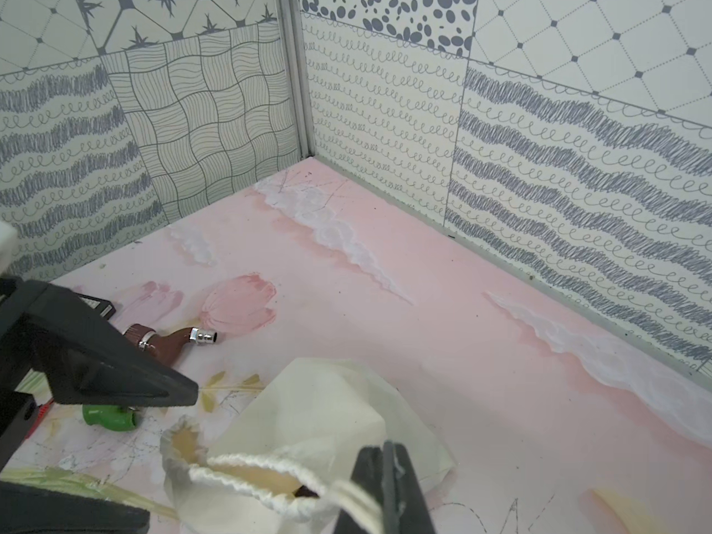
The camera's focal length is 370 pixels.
> what is distance of the spot at (411, 174) to the camera
Use mm. Format: JSON
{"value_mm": 685}
> Next, the distance between the spot at (158, 338) and the spot at (411, 174). Use mm. Format: JSON
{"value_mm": 473}
> Can you measure the spot at (668, 55) to the spot at (572, 73)? Use mm. Format: JSON
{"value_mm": 91}
> Estimate the camera's range to the spot at (105, 252). Use mm. Format: JSON
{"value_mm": 702}
> What distance separates the spot at (181, 268) from the camera? Use mm. Format: JSON
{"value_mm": 615}
